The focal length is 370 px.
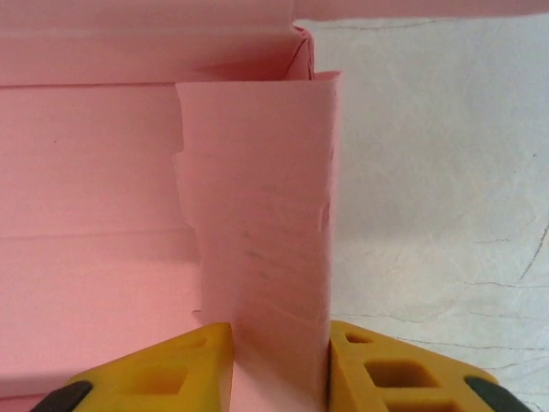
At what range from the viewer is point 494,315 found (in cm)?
13.5

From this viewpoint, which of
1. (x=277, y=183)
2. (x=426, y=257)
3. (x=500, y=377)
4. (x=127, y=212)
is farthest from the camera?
(x=500, y=377)

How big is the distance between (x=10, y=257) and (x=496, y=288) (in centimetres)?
15.8

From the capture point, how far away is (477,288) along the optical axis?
131 millimetres

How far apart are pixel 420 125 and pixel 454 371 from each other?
0.070 m

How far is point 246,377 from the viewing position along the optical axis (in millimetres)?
91

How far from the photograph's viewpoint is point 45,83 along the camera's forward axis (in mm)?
90

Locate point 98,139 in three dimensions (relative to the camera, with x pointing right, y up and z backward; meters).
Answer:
(-0.046, 0.017, -0.095)

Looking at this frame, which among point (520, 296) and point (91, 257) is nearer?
point (91, 257)

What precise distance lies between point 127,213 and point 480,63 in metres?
0.109

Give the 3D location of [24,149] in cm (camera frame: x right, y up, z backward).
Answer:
(-6.6, 1.5, -9.5)

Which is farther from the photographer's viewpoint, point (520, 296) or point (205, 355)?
point (520, 296)

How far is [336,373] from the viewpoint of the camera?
7.1cm

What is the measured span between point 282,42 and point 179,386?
80 millimetres

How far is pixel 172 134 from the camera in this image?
0.313 ft

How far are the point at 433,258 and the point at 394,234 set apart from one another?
0.057ft

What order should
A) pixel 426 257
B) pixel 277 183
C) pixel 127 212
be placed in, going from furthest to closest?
pixel 426 257 > pixel 127 212 > pixel 277 183

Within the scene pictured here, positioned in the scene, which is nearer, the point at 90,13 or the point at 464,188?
the point at 90,13

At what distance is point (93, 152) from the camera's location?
96mm

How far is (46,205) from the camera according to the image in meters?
0.099

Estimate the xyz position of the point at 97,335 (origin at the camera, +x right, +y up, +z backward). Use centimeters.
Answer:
(-5.5, -4.1, -11.3)

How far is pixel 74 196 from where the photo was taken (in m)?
0.099

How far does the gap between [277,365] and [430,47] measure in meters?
0.094
